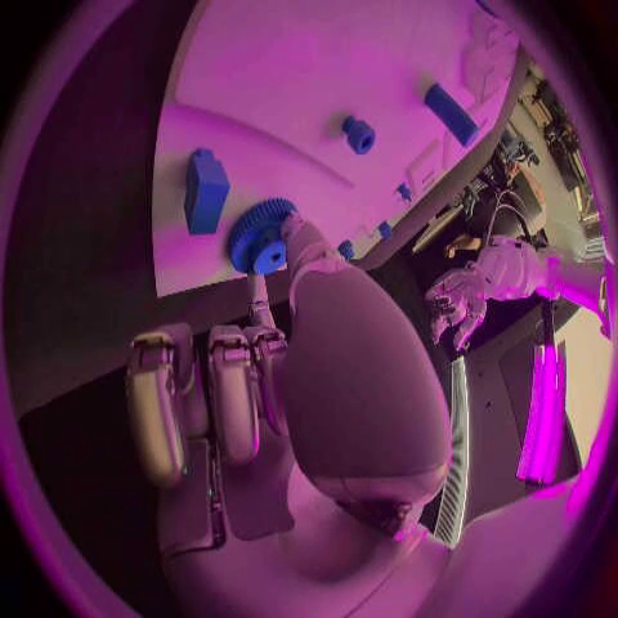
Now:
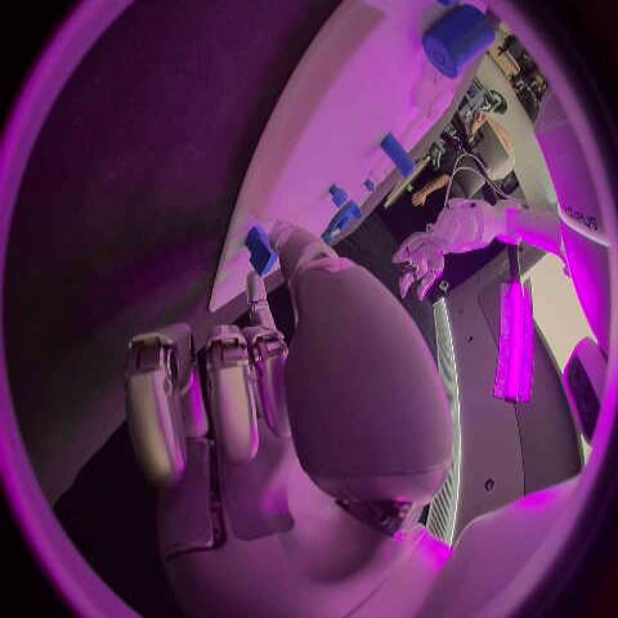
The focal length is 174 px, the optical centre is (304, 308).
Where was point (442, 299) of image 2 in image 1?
[461, 358]
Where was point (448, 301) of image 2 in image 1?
[467, 362]
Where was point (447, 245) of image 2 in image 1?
[492, 287]
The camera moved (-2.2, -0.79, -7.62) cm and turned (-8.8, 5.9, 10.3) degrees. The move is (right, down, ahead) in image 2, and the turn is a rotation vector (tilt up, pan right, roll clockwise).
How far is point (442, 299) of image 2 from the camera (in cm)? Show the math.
In image 1: (461, 358)
Lens distortion: too large to triangulate
Depth by eye ~ 219.1 cm
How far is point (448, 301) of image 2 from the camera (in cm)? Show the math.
In image 1: (467, 362)
Lens distortion: too large to triangulate
Depth by eye ~ 203.7 cm
